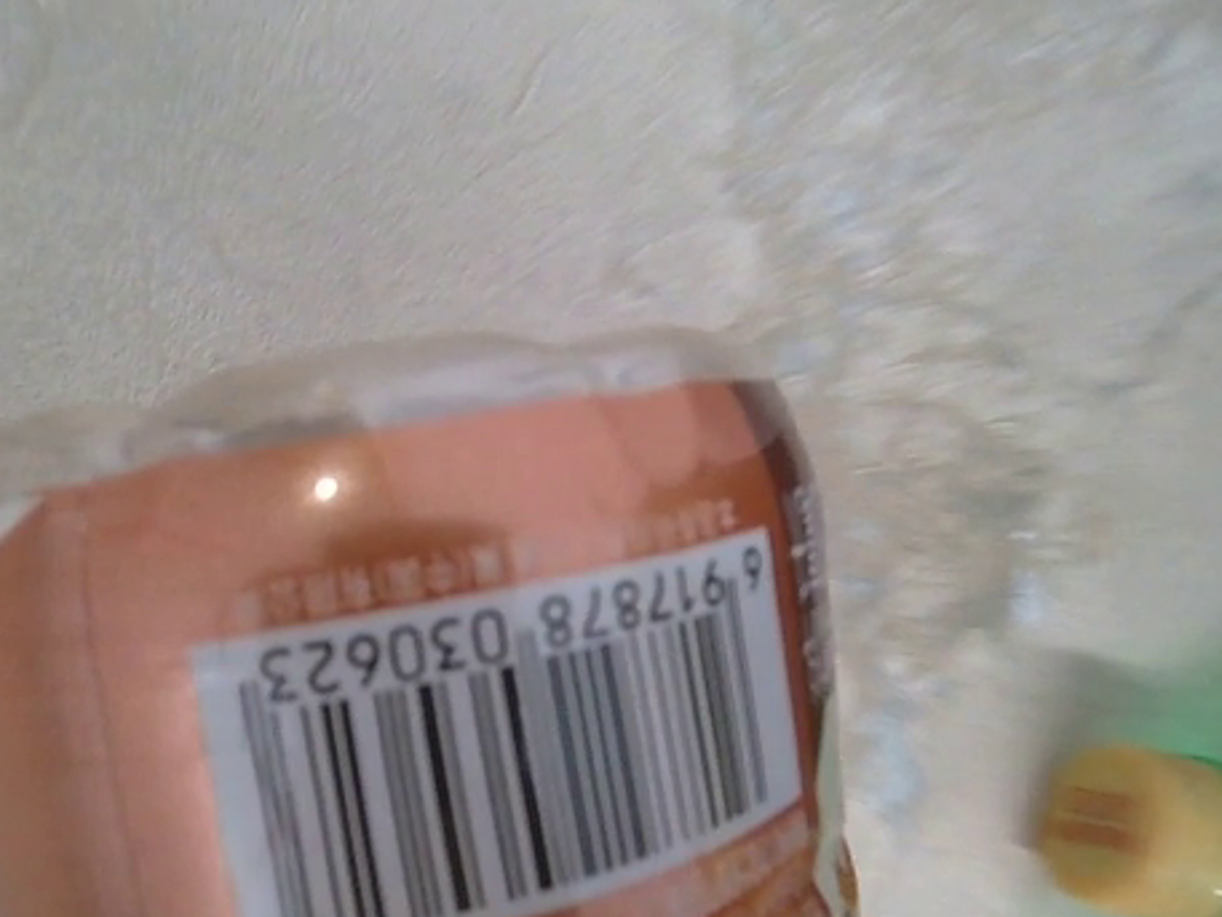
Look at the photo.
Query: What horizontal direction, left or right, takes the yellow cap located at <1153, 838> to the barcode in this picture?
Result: Left.
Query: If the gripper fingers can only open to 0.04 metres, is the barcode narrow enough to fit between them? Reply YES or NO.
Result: YES.
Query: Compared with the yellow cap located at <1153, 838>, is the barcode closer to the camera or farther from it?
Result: Closer.
